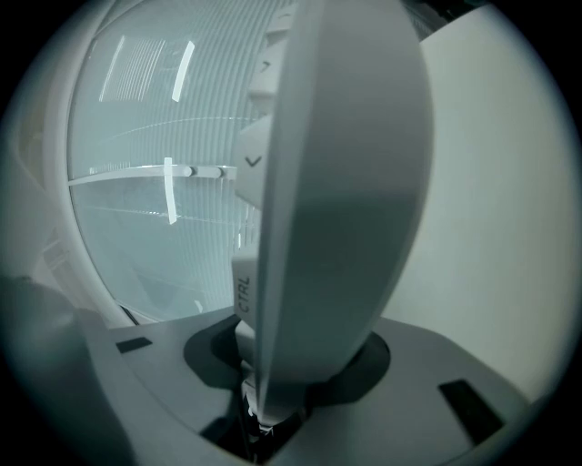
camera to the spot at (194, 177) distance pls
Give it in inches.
The spot at (194, 177) appears at a camera distance of 14.3 inches.
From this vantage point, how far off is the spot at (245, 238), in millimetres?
The camera sees the spot at (245, 238) at a depth of 465 millimetres.
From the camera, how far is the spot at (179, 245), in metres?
The spot at (179, 245) appears at a camera distance of 0.461 metres.
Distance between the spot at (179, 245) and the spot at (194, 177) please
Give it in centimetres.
Going straight from the spot at (179, 245) to the spot at (194, 177) covers 28.0 centimetres.
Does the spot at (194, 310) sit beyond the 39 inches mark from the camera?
nope
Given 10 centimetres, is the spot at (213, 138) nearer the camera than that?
nope
